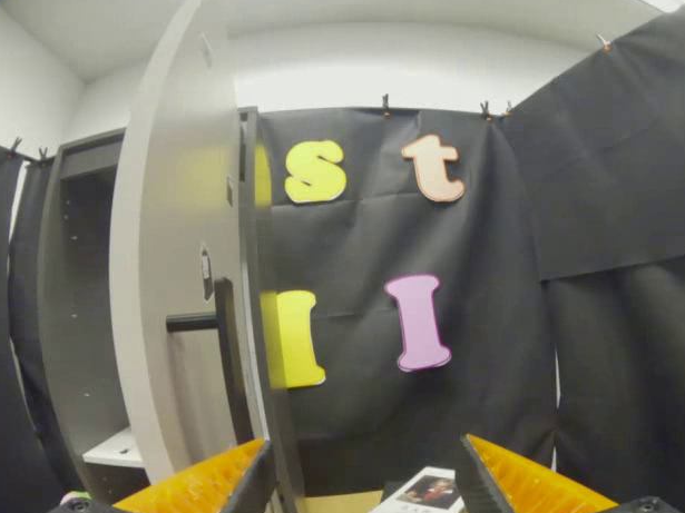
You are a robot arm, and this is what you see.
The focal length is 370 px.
Question: Quick one: the point at 438,238 or the white cabinet door @ 174,287, which is farther out from the camera?
Answer: The point at 438,238.

Question: Quick one: the point at 91,313 or the point at 469,211, which is farther out from the camera?
Answer: The point at 469,211.

Question: Quick one: the point at 588,385 or the point at 187,359, which is farther out from the camera?
Answer: The point at 588,385.

Question: Quick one: the point at 152,467 or the point at 490,233, which is farther out from the camera?
Answer: The point at 490,233.

